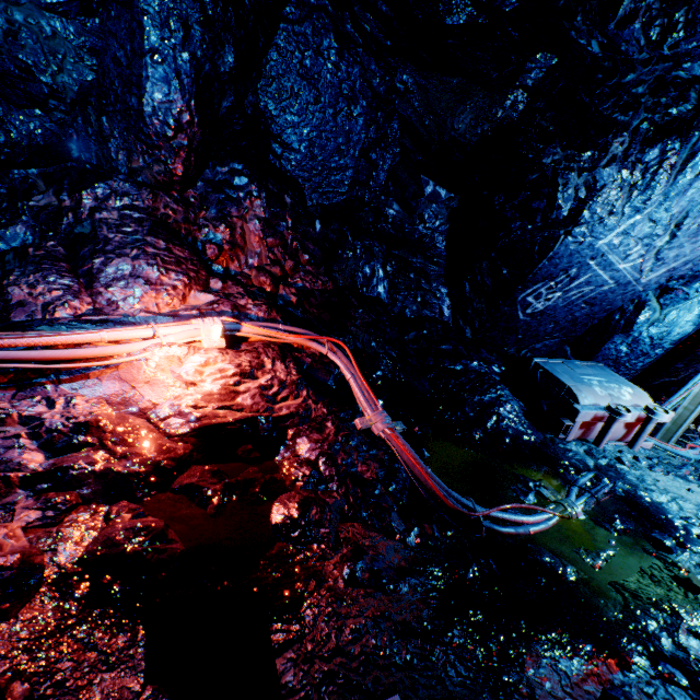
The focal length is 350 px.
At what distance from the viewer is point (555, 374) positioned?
500 centimetres

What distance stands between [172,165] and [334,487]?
383 cm

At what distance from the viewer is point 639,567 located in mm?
2855

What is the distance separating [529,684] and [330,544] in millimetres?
1212

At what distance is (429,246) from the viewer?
17.1ft

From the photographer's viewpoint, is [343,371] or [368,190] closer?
[343,371]

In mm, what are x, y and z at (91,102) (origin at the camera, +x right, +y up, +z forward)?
(-2647, 2535, 3582)

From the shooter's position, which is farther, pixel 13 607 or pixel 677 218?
pixel 677 218

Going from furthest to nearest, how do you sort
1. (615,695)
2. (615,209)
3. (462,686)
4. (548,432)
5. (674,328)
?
(674,328) → (548,432) → (615,209) → (615,695) → (462,686)

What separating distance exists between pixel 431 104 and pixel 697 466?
233 inches

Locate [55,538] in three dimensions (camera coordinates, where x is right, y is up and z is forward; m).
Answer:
(-1.53, -0.98, 1.81)

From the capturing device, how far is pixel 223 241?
4.27 meters

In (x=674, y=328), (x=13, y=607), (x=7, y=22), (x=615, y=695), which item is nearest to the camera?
(x=13, y=607)

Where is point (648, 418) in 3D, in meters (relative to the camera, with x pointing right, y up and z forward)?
(3.95, -0.90, 4.63)

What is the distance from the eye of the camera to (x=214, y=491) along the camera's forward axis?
2.34 meters

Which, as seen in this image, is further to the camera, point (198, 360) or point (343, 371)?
point (343, 371)

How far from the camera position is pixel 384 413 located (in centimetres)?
344

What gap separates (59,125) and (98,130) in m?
0.36

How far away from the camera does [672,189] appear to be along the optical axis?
3818 mm

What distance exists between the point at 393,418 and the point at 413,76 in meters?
3.72

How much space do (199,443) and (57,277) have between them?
83.4 inches

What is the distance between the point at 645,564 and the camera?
9.54 feet

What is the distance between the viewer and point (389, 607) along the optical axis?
193 cm
